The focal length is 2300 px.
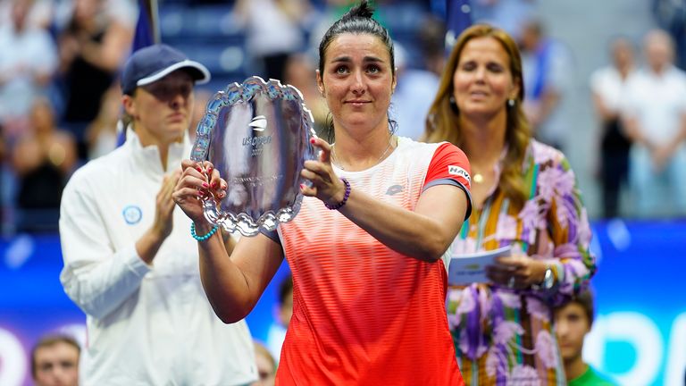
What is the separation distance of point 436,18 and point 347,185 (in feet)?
45.7

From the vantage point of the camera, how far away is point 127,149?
9.05 metres

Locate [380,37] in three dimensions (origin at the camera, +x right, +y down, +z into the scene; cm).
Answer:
(10, -43, 632)

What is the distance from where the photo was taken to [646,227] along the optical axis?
15.0 metres

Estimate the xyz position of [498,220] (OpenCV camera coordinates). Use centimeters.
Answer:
(61, 11, 898)

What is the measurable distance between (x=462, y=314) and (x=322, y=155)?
3527mm

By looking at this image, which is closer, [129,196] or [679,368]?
[129,196]

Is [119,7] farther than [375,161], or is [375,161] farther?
[119,7]

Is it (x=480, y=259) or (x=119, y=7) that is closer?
(x=480, y=259)

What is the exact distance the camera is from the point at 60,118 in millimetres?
21000

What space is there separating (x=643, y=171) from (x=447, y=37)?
19.6ft

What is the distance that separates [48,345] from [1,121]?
8.80m

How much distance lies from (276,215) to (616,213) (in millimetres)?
10173

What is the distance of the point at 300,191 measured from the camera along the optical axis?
5715mm

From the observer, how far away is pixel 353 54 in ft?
20.4

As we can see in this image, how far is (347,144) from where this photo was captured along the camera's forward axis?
21.1 feet

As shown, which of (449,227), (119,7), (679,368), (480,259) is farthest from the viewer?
(119,7)

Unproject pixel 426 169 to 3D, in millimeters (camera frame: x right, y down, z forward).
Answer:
(230, -65, 6328)

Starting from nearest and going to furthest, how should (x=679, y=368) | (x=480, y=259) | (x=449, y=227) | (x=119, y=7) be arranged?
(x=449, y=227) → (x=480, y=259) → (x=679, y=368) → (x=119, y=7)

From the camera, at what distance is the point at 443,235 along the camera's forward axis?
5801 millimetres

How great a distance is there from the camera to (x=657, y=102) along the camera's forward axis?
733 inches

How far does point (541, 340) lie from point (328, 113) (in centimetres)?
226

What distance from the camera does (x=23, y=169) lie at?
705 inches
